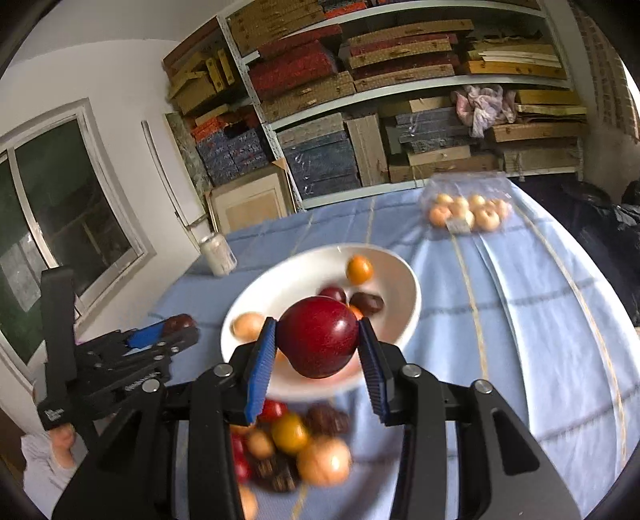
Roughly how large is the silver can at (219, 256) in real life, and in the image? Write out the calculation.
Actual span ≈ 9.6 cm
Opposite edges: (207, 236), (229, 273)
Span in the image = √((229 − 207)² + (273 − 236)²) = 43 px
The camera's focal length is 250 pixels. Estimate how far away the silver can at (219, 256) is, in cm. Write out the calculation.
Depth = focal length × actual span ÷ span in the image = 250 × 9.6 ÷ 43 = 55.8 cm
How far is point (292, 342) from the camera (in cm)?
10.7
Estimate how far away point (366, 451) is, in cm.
16.2
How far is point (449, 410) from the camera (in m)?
0.061
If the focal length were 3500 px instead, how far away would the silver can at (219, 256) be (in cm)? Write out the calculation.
Depth = focal length × actual span ÷ span in the image = 3500 × 9.6 ÷ 43 = 781.4 cm
